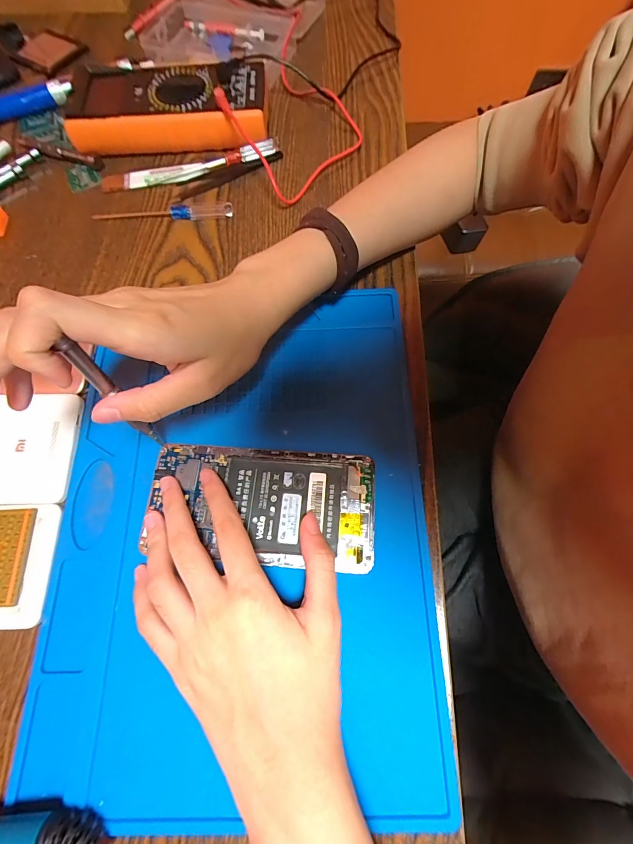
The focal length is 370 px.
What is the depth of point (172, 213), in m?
0.317
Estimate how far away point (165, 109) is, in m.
0.327
